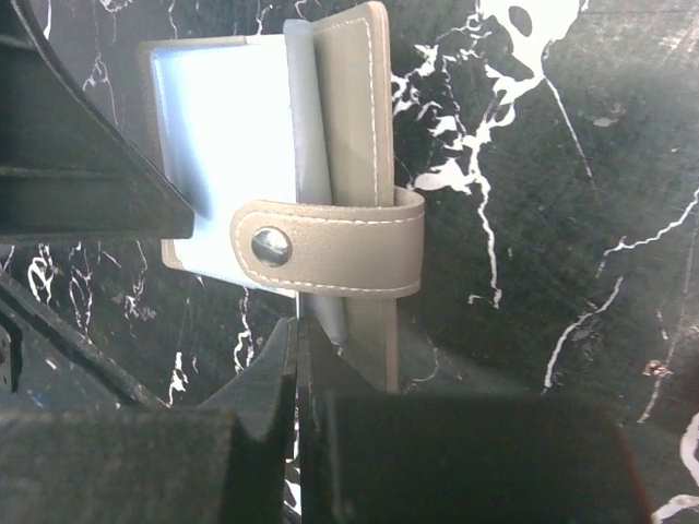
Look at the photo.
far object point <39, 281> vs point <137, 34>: Point <39, 281>.
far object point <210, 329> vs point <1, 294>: Point <1, 294>.
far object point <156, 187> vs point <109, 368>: Point <109, 368>.
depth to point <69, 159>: 15.1cm.
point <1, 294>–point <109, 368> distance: 13.0cm.
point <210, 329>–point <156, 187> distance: 9.1cm.
